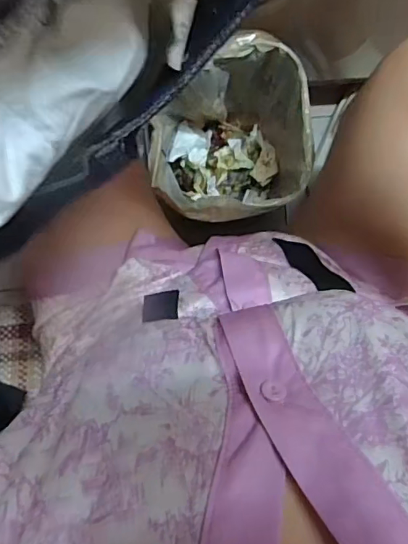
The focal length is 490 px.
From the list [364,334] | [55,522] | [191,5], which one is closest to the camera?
[191,5]

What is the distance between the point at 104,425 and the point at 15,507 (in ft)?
0.20

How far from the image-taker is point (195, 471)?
0.25 m

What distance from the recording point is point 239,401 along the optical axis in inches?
11.09

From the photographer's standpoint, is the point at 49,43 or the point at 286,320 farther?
the point at 286,320

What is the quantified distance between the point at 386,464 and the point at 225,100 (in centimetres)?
68.8

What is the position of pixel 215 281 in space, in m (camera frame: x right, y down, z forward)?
(0.010, 0.009, 0.412)

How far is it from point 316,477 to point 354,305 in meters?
0.12

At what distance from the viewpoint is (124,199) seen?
55.2 centimetres

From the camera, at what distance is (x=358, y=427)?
0.26 metres

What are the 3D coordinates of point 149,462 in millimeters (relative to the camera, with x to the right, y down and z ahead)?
(-29, 103, 261)

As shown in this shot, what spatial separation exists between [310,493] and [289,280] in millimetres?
215

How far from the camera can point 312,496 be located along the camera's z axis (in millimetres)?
231

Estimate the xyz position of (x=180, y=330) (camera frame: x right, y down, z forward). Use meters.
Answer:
(-0.016, 0.041, 0.340)

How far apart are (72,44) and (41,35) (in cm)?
1.2

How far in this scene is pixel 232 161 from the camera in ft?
2.95

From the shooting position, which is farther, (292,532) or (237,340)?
(237,340)

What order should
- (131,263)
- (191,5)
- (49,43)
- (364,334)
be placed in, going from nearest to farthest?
(49,43) < (191,5) < (364,334) < (131,263)

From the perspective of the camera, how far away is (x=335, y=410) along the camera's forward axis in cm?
26.3

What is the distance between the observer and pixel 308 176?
676 mm

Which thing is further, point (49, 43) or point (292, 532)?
point (292, 532)

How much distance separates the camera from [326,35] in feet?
3.02
